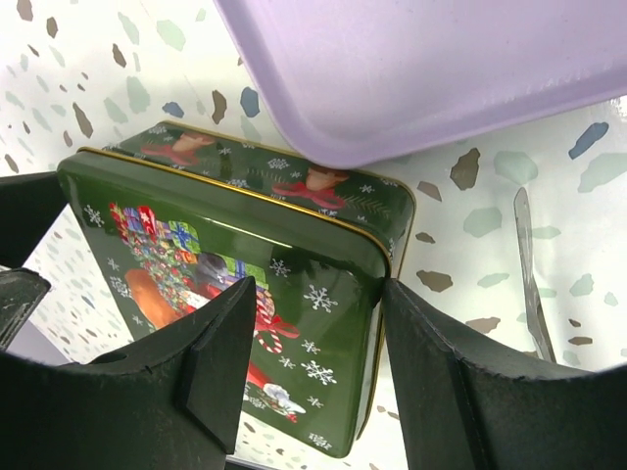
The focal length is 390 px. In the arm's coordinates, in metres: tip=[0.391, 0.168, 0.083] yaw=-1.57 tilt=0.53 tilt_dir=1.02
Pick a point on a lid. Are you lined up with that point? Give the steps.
Lid: pixel (364, 82)
Going straight down, the gripper lands at: (318, 285)
Offset right in the picture ≈ -0.011 m (measured in the arm's xy plane; from this camera angle, the point appears right of the landing spot)
Offset up in the picture ≈ 0.061 m
Picture right, in the arm's axes = (cos(yaw), sin(yaw)) = (cos(-1.57), sin(-1.57)) = (0.001, -1.000)
Picture up, in the arm's axes = (-sin(yaw), cos(yaw)) = (1.000, 0.001)
Move = offset right × picture right + offset up × picture up = -0.011 × (0.001, -1.000) + 0.061 × (1.000, 0.001) = (0.061, 0.011) m
New position = tip + move = (0.391, 0.168) + (0.061, 0.011) = (0.452, 0.179) m
Length of the move = √(0.061² + 0.011²) = 0.062 m
Lined up (within 0.02 m)? 0.062 ≥ 0.02, so no
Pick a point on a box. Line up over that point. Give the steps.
Box: pixel (186, 211)
Going straight down, the gripper lands at: (318, 285)
Offset right in the picture ≈ -0.060 m
Offset up in the picture ≈ 0.019 m
Picture right, in the arm's axes = (cos(yaw), sin(yaw)) = (cos(-1.57), sin(-1.57)) = (0.001, -1.000)
Picture up, in the arm's axes = (-sin(yaw), cos(yaw)) = (1.000, 0.001)
Move = offset right × picture right + offset up × picture up = -0.060 × (0.001, -1.000) + 0.019 × (1.000, 0.001) = (0.019, 0.060) m
New position = tip + move = (0.391, 0.168) + (0.019, 0.060) = (0.410, 0.228) m
Length of the move = √(0.019² + 0.060²) = 0.063 m
Already lined up (within 0.02 m)? 0.063 ≥ 0.02, so no
